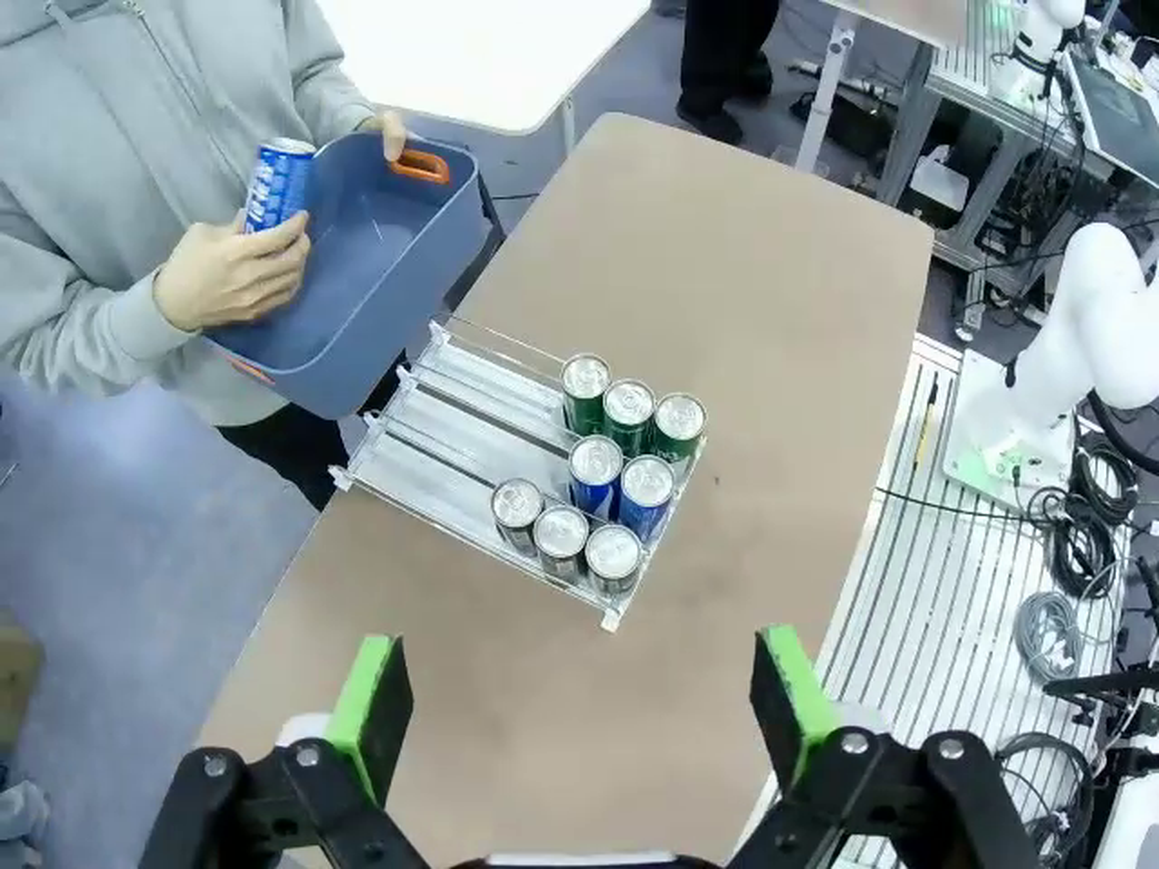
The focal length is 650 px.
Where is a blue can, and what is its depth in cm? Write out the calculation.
Position in the image: (598, 460)
Opposite edges: (571, 474), (617, 479)
Apparent size = √((617 - 571)² + (479 - 474)²) = 46 px
Physical size ≈ 4.4 cm
Distance from the camera = focal length × physical size / apparent size = 650 × 4.4 / 46 = 62.2 cm
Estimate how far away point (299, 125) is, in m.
0.64
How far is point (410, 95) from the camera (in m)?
1.09
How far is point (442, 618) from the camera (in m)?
0.70
